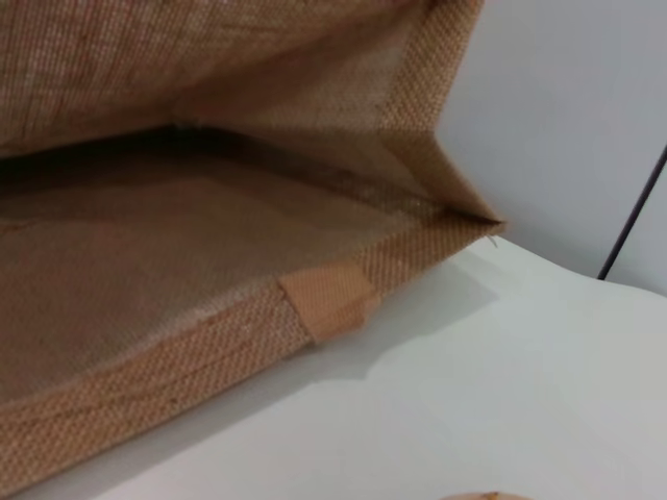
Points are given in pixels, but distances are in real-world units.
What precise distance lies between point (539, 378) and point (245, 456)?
131mm

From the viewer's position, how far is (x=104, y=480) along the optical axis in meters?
0.193

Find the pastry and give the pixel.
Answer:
(486, 496)

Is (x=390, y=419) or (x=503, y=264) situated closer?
(x=390, y=419)

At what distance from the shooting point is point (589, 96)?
36.0 cm

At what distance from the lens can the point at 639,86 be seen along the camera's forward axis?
342 mm

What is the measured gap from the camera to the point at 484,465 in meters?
0.221

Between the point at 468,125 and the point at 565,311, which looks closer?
the point at 565,311

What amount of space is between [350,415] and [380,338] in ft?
0.165

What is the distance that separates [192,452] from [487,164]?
10.95 inches

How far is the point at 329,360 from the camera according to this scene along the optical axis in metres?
0.255

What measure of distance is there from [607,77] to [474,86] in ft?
0.263

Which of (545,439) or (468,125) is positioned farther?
(468,125)

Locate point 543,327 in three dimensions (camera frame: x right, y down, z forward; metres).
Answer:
(0.098, 0.037, 0.306)

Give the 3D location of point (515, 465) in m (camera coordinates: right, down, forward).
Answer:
(0.061, 0.075, 0.223)

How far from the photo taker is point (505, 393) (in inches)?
10.12

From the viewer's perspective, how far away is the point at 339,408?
0.233 m

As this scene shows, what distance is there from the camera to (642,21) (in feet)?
1.091
